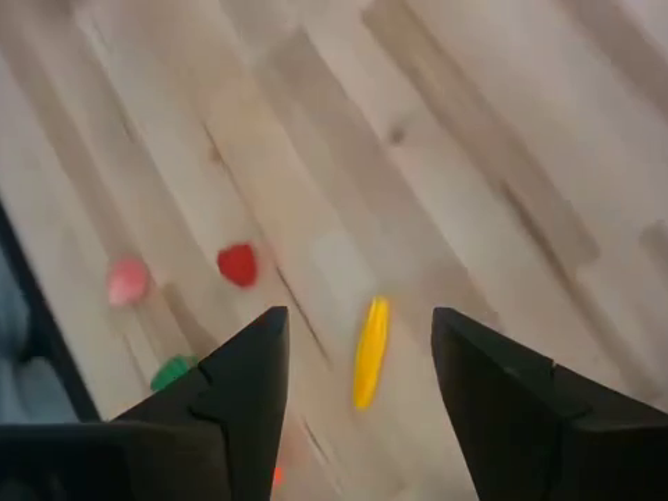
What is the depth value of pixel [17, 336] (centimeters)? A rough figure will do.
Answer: 36
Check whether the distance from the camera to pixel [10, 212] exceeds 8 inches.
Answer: Yes
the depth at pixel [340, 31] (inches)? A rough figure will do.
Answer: 10
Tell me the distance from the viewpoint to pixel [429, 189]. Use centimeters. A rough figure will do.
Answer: 25
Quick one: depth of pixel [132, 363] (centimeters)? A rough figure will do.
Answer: 32
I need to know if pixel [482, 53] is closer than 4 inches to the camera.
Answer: No
